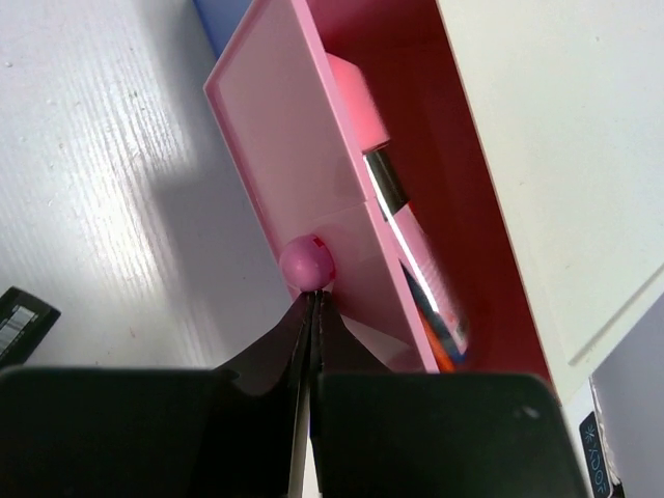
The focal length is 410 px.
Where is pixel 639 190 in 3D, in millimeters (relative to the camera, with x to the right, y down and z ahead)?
(132, -28, 172)

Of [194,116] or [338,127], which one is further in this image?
[194,116]

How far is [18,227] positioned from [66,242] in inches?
0.81

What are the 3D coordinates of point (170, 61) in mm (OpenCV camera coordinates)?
(-90, -108, 225)

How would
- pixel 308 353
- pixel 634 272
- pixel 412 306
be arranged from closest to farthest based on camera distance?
pixel 308 353 < pixel 412 306 < pixel 634 272

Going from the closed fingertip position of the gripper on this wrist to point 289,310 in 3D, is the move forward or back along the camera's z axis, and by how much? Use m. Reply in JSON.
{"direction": "back", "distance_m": 0.028}

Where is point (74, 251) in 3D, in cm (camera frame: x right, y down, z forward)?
(-12.9, -0.2, 20.1)

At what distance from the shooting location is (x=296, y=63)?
0.109 m

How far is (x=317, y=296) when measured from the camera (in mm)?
135

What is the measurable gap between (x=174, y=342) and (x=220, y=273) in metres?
0.046

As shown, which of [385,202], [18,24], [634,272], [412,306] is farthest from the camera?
[18,24]

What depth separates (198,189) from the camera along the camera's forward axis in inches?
9.15

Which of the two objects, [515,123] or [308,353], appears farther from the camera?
[515,123]

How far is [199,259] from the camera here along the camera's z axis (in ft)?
0.762

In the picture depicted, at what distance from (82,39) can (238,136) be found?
0.410 ft

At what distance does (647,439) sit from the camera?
0.452m

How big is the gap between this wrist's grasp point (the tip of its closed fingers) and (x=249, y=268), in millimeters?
108

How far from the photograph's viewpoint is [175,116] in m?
0.226

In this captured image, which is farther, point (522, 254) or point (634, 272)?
point (634, 272)

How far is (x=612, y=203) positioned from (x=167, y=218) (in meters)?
0.212

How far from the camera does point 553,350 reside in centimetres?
13.7

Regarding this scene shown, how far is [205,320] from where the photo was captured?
0.766ft

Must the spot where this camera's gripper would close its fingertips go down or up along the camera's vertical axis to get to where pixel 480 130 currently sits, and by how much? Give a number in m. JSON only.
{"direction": "up", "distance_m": 0.054}

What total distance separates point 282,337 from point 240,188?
0.539ft

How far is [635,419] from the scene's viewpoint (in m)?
0.456

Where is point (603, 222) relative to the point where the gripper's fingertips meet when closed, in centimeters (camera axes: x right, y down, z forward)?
(11.2, -2.9, 0.7)

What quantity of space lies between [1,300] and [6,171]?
60mm
